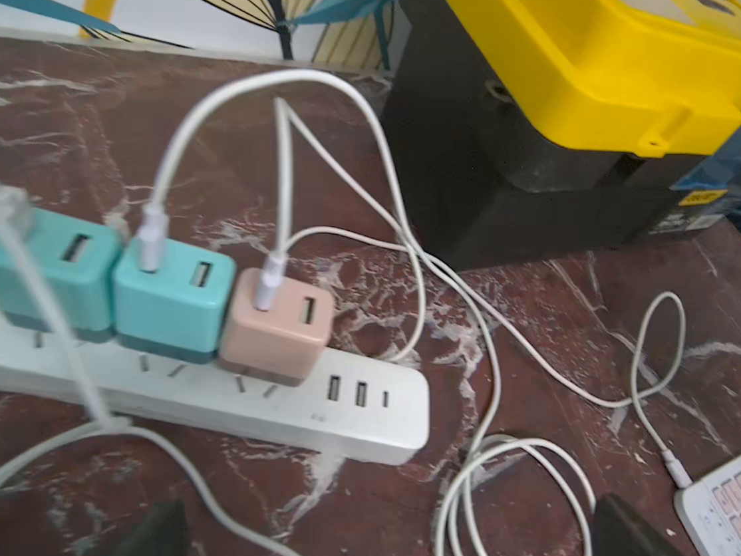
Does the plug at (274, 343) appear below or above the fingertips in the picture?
Above.
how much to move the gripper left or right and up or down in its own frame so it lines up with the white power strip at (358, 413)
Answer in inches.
Left 0.5in / down 2.8in.
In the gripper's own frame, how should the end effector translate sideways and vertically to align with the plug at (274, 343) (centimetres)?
Left 4.4cm / down 2.1cm.
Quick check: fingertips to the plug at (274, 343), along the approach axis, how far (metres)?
Around 0.084m.
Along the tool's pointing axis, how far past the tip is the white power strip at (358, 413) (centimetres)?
Around 9.9cm.
